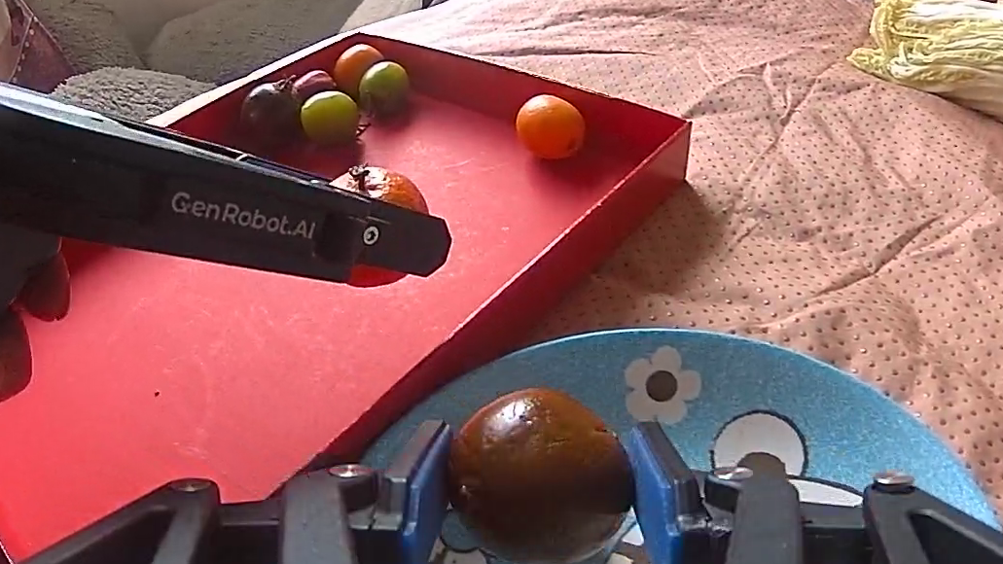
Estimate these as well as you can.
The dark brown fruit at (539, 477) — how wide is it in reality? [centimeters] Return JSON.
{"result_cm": 3.1}
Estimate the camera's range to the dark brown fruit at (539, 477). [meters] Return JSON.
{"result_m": 0.121}
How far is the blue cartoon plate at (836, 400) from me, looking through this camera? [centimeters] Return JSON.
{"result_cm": 22.9}
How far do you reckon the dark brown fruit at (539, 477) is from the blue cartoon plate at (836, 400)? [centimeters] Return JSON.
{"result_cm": 14.7}
